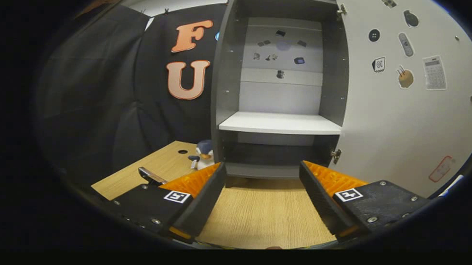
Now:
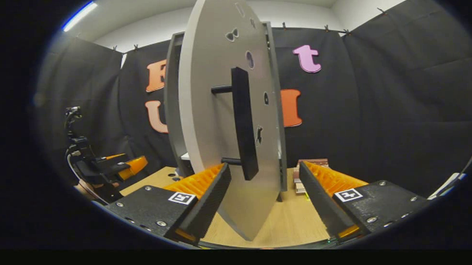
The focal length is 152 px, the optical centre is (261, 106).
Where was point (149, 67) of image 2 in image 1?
[179, 28]
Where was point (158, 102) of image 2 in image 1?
[183, 64]
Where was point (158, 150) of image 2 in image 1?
[169, 120]
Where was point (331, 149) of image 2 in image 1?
hidden
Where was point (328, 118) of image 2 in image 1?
hidden
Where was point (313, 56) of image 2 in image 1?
hidden
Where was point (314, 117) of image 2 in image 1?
hidden
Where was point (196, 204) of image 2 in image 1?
on the gripper
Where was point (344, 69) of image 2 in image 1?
hidden
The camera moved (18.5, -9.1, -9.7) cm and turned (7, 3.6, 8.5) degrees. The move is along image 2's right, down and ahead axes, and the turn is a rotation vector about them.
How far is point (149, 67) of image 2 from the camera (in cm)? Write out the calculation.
Match in image 1: (179, 28)
Lens distortion: too large to triangulate
Estimated depth ≈ 103.0 cm
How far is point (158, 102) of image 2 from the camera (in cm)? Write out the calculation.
Match in image 1: (183, 64)
Lens distortion: too large to triangulate
Estimated depth ≈ 101.3 cm
